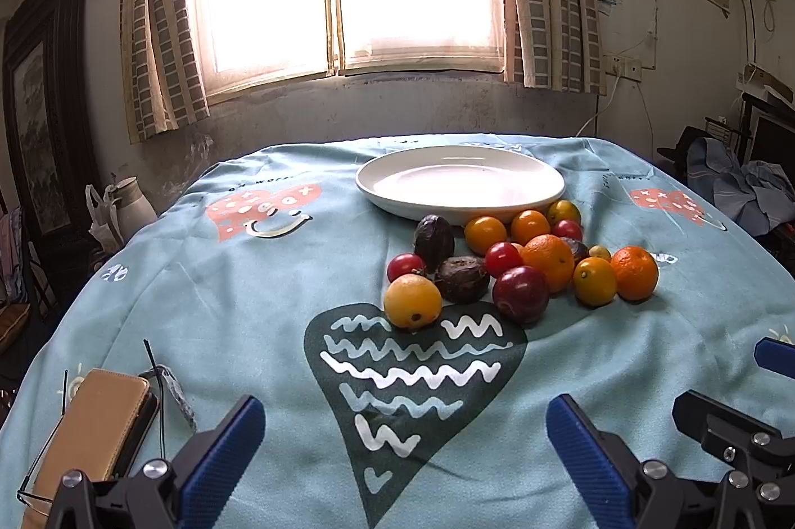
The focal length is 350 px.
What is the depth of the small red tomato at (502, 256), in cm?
27.2
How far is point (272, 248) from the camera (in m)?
0.331
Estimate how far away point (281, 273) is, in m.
0.301
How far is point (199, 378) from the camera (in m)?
0.204
